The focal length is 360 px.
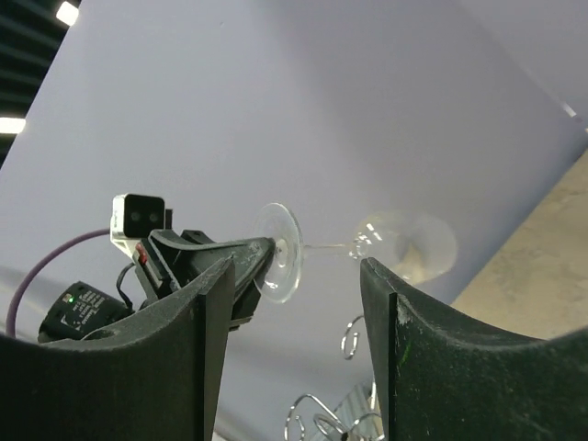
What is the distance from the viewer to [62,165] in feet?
2.328

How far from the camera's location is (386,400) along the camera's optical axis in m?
0.105

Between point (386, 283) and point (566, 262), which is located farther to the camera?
point (566, 262)

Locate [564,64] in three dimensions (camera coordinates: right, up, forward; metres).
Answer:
(0.452, 0.275, 0.609)

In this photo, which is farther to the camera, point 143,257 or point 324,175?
point 324,175

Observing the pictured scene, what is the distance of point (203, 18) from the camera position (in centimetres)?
63.9

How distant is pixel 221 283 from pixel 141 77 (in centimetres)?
67.5

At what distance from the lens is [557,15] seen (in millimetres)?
528

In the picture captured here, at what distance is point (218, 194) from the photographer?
0.733m

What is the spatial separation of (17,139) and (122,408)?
84.2 cm

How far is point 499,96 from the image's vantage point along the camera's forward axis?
695 millimetres

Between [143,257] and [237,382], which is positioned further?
[237,382]

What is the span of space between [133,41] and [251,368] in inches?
28.35

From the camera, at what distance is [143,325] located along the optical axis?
78mm

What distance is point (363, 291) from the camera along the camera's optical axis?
14.1 centimetres

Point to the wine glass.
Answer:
(395, 241)

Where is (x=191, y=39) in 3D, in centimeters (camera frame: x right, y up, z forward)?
(-19.7, 33.8, 64.8)

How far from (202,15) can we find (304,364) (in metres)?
0.752
